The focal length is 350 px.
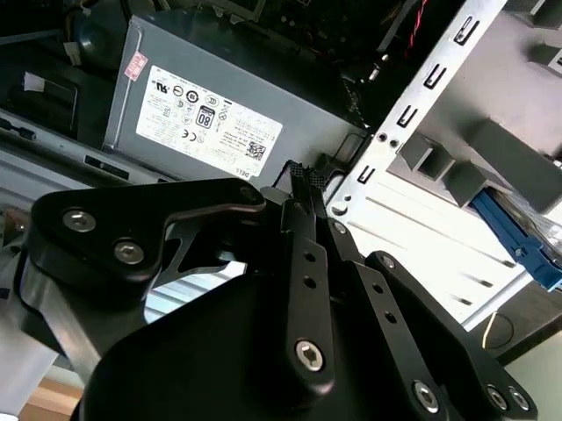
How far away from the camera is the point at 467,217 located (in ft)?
1.34

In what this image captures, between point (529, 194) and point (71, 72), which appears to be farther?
point (71, 72)

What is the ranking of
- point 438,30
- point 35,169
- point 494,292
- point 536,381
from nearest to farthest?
point 438,30
point 35,169
point 494,292
point 536,381

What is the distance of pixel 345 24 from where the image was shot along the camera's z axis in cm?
29.0

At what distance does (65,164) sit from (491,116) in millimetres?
367

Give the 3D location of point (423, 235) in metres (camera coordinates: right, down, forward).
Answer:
(0.177, 0.033, 0.425)

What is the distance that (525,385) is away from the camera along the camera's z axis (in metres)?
1.68

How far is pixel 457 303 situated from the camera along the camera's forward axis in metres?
0.48

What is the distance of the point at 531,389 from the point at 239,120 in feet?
6.90

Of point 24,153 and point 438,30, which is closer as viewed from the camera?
point 438,30

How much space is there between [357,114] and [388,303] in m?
0.16

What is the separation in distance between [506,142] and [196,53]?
275 millimetres

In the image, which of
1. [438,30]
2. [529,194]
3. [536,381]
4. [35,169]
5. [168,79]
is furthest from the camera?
[536,381]

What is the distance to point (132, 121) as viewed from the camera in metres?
0.20

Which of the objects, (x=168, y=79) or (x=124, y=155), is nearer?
(x=168, y=79)

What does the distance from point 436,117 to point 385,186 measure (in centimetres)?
9.0

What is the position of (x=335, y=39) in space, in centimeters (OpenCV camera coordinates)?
(4.8, -14.5, 29.6)

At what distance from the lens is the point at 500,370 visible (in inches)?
3.39

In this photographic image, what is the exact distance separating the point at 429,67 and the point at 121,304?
16.4cm

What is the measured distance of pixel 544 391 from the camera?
1582mm

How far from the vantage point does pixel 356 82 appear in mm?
313

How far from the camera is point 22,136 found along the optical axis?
0.653ft

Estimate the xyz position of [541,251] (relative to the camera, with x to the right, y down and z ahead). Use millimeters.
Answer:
(200, 32, 262)
